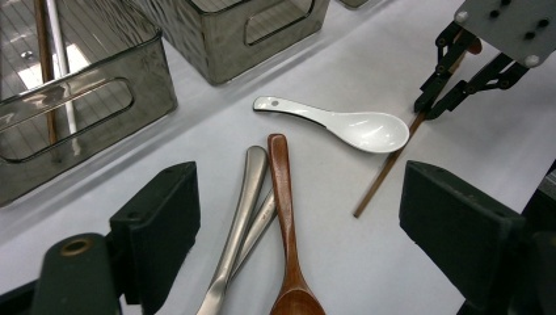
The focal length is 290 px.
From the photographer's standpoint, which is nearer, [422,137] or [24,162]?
[24,162]

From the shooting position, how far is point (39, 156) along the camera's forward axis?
0.605 feet

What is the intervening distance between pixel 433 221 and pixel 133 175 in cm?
20.7

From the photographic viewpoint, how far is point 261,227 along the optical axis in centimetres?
20.8

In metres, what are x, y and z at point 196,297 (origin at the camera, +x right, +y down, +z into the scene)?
(-0.053, 0.091, 0.185)

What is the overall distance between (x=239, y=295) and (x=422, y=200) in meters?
0.147

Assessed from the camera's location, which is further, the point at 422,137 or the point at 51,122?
the point at 422,137

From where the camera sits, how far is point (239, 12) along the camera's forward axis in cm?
21.2

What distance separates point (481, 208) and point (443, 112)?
255 millimetres

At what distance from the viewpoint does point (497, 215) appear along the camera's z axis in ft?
0.206

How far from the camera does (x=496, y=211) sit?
6.5cm

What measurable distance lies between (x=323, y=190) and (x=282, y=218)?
45mm

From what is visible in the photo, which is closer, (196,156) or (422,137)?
(196,156)

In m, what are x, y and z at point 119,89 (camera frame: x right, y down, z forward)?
(-0.139, -0.060, 0.249)

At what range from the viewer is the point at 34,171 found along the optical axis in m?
0.190

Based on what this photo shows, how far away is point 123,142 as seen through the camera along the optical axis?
0.751 feet

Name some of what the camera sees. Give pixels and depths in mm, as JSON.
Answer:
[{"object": "wooden spoon", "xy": [285, 217], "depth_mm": 206}, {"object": "white ceramic spoon", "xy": [341, 121], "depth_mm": 250}]

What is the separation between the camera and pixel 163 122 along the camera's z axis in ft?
0.794
